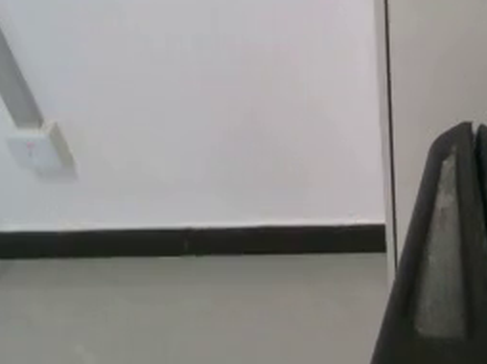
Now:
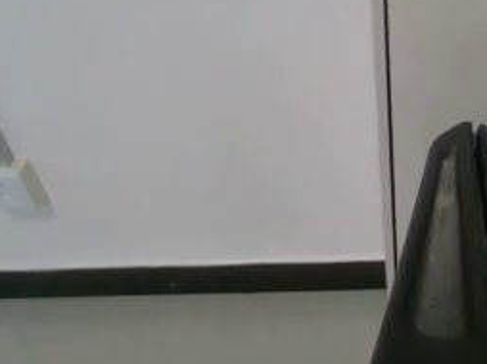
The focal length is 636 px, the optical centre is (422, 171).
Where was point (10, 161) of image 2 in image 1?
[40, 123]
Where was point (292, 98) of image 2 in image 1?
[300, 65]
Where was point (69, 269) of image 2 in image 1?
[91, 229]
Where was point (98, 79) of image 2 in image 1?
[124, 46]
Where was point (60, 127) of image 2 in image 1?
[87, 91]
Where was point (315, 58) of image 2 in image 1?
[322, 27]
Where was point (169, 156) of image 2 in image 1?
[187, 119]
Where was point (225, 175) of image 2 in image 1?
[238, 138]
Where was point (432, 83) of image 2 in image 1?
[425, 31]
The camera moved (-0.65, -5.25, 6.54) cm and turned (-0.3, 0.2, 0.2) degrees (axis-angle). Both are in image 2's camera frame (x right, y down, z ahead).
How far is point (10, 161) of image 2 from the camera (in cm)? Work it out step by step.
In image 1: (40, 123)
Lens distortion: small
Corrected for the turn = (40, 123) rotated by (0.3, -0.2, -0.2) degrees = (37, 121)
Shift in y = 121 - 161 = -40 px
Pixels from centre = 121 - 171 = -50 px
Depth = (focal length * move down - pixels from centre * move ahead) / shift = (636 * (-5.25) - (-50) * 6.54) / (-40) = (-3339 - (-327)) / (-40) = -3012 / (-40) = 75.3 cm
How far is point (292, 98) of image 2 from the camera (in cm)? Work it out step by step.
In image 1: (300, 65)
Lens distortion: small
Corrected for the turn = (300, 65) rotated by (0.3, -0.2, -0.2) degrees = (297, 62)
Shift in y = 62 - 98 = -36 px
Pixels from centre = 62 - 171 = -109 px
Depth = (focal length * move down - pixels from centre * move ahead) / shift = (636 * (-5.25) - (-109) * 6.54) / (-36) = (-3339 - (-712.86)) / (-36) = -2626.14 / (-36) = 72.9 cm
